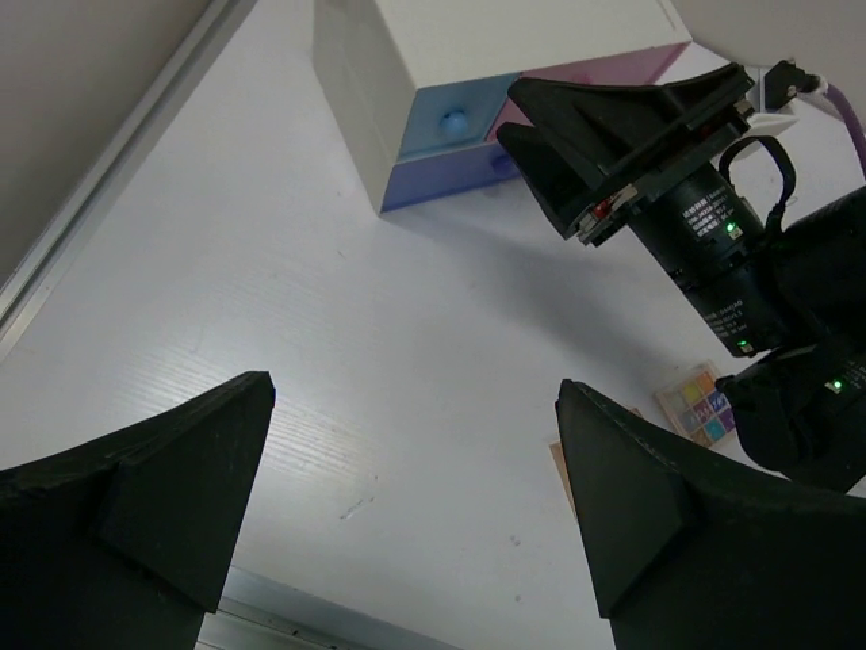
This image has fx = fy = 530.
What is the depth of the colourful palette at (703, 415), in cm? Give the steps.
Actual size ≈ 6.0 cm
Edges: (684, 380), (718, 441)
Size in pixels = √((718 − 684)² + (441 − 380)²) = 70 px
Distance = focal length × actual size / size in pixels = 530 × 6.0 / 70 = 45.4 cm
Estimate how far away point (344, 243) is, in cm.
44.5
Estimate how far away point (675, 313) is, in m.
0.51
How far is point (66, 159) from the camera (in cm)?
41.4
